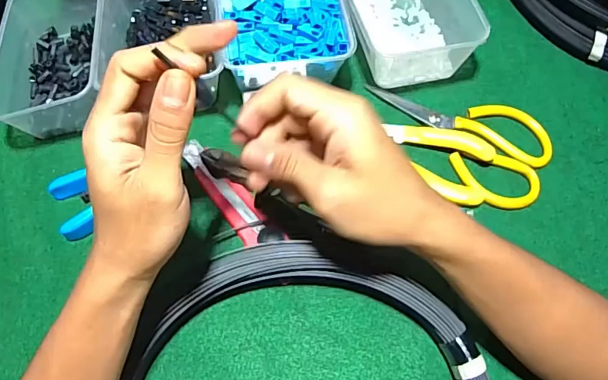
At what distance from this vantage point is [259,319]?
370 mm

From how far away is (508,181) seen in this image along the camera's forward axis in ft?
1.352

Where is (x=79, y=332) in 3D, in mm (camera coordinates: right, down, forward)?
(-127, 88, 252)

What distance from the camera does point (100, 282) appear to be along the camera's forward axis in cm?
24.8

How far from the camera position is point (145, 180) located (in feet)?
0.747

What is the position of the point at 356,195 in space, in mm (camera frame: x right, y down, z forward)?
(28, 3, 255)

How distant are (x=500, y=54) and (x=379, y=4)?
0.144 m

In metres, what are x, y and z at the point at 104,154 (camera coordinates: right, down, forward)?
(-0.099, -0.015, 0.225)

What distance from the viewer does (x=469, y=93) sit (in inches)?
17.86

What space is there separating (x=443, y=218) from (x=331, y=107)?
8.8cm

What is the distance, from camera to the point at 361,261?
34.3 cm

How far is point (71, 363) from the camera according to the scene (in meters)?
0.252

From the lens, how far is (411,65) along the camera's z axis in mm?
445

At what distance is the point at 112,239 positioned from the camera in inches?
9.37
